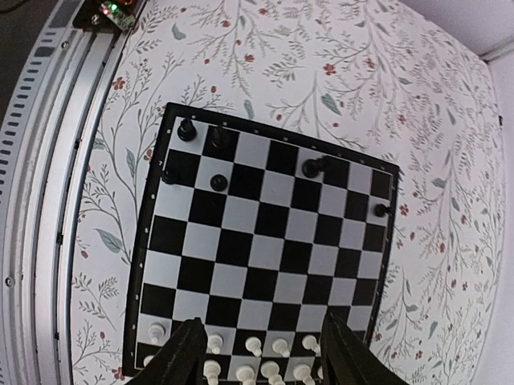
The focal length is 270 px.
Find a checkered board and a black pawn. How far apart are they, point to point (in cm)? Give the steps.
Checkered board: at (259, 256), depth ~ 25.8 cm
Black pawn: at (186, 132), depth ~ 24.3 cm
Difference across the image ~ 13.4 cm
Depth difference = 25.8 - 24.3 = 1.5 cm
Distance = sqrt(difference across the image**2 + depth difference**2) = sqrt(13.4**2 + 1.5**2) = 13.5 cm
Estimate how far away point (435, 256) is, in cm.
33.8
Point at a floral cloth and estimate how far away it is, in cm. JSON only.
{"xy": [361, 75], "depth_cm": 33.1}
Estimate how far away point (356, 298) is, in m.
0.28
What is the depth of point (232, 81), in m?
0.28
